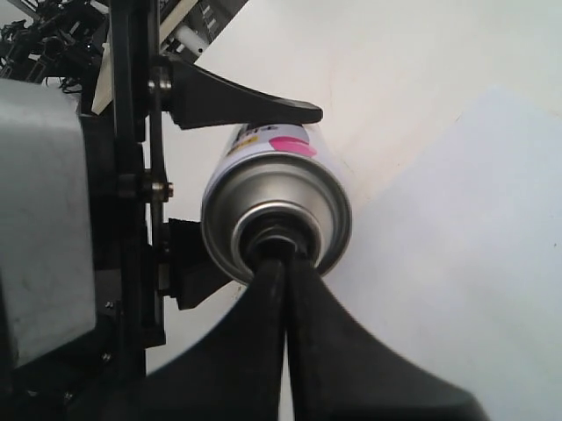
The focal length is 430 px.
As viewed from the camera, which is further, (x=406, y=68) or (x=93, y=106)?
(x=93, y=106)

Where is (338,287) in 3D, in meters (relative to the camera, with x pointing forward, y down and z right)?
(0.324, 0.071, 0.044)

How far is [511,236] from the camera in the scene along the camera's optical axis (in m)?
0.251

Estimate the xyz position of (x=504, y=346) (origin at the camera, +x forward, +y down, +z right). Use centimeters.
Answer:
(22.7, 8.0, 11.6)

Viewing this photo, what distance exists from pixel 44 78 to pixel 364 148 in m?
1.904

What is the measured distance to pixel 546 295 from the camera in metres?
0.224

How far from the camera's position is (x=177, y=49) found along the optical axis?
1568 millimetres

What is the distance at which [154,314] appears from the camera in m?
0.223

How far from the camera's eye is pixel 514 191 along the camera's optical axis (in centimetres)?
26.3

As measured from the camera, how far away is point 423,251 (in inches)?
11.32

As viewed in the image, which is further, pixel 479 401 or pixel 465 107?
pixel 465 107

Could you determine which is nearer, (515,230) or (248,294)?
(248,294)

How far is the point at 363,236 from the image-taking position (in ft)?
1.083

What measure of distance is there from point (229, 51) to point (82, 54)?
1.424 meters

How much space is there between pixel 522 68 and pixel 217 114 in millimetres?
229

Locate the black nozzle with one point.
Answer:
[277,237]

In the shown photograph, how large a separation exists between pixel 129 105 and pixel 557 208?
0.746ft

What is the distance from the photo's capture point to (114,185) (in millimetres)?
183
